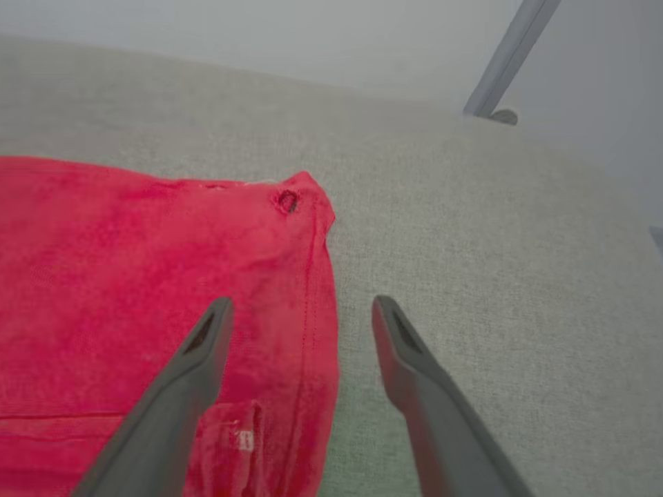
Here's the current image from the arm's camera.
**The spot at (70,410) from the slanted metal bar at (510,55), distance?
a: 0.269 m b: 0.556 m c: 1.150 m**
b

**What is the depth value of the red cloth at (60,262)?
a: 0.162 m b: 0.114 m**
a

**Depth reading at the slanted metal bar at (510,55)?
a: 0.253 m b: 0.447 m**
b

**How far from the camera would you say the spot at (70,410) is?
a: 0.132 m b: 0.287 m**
a

